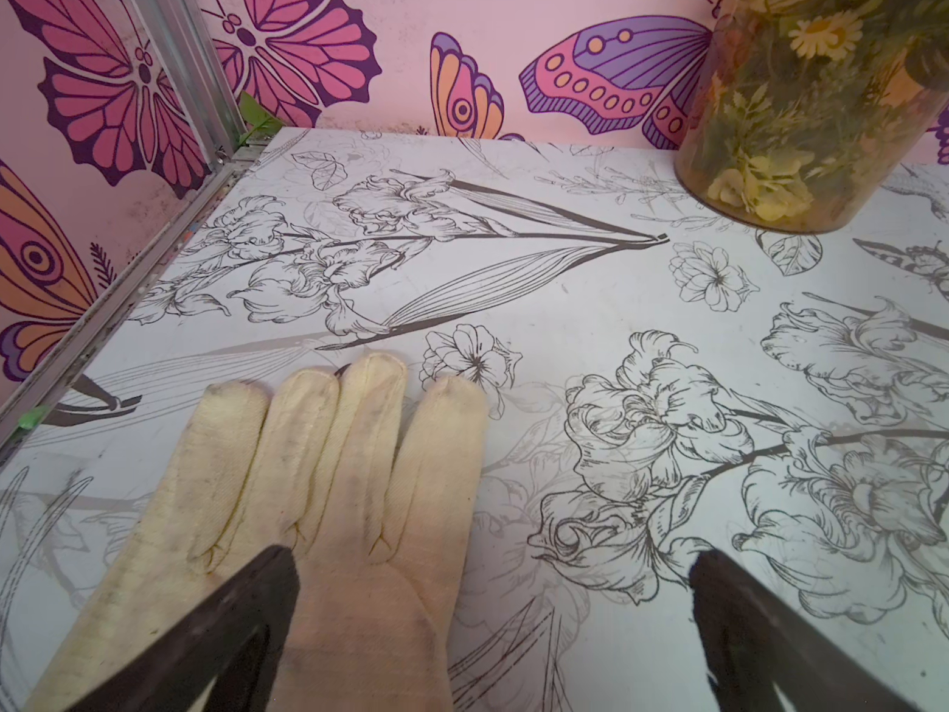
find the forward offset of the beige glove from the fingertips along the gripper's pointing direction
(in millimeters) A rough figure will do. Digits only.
67
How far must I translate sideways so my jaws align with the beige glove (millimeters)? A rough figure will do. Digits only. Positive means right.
-82
